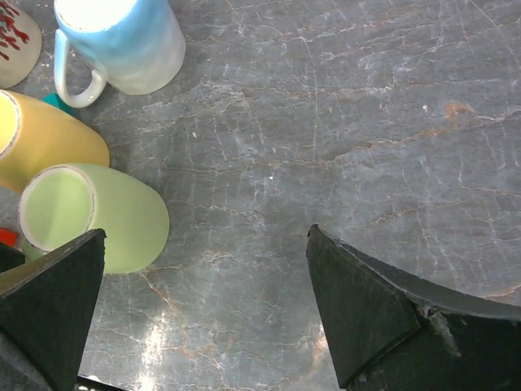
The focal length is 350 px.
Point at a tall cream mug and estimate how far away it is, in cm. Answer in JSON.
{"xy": [17, 136], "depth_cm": 23.6}
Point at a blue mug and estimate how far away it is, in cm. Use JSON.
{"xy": [123, 32], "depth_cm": 25.9}
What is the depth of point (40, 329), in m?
0.09
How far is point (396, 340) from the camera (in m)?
0.08
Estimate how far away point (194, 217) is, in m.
0.30
